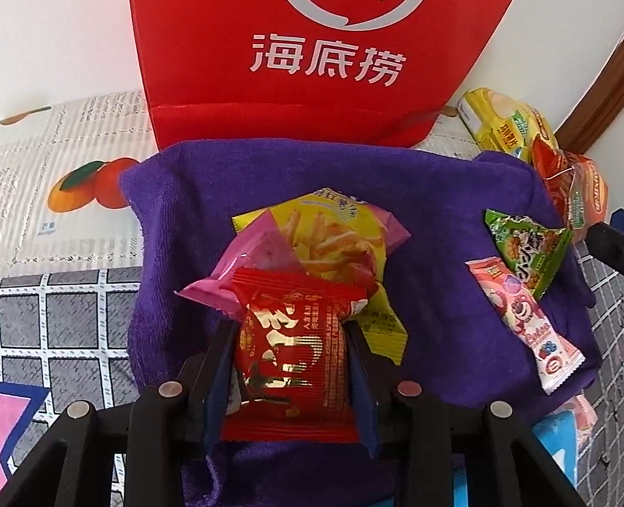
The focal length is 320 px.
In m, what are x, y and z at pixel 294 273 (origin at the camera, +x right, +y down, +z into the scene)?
(-0.007, 0.008, 0.122)

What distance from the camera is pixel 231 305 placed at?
0.386ft

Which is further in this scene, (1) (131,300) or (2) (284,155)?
(2) (284,155)

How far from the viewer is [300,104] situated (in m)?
0.19

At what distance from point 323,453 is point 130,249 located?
0.17m

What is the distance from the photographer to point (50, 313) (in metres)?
0.14

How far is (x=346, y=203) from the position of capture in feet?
0.47

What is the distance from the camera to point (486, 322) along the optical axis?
20.7cm

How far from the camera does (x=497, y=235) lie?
23.8 cm

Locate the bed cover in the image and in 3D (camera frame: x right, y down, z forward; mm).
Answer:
[37,313], at (-166, 38, 135)

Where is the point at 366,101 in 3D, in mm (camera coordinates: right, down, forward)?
(39, -104, 199)

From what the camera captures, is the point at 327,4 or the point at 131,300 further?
the point at 131,300

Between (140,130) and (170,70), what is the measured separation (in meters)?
0.10

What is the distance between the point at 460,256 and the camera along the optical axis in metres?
0.23

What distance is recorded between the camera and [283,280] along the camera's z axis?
0.12 metres

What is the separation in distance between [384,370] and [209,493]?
3.50 inches

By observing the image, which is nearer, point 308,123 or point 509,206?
point 308,123

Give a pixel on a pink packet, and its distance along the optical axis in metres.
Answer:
(252,262), 0.129 metres

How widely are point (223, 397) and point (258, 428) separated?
19 mm

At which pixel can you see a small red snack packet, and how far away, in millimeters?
(287,364), 96 millimeters
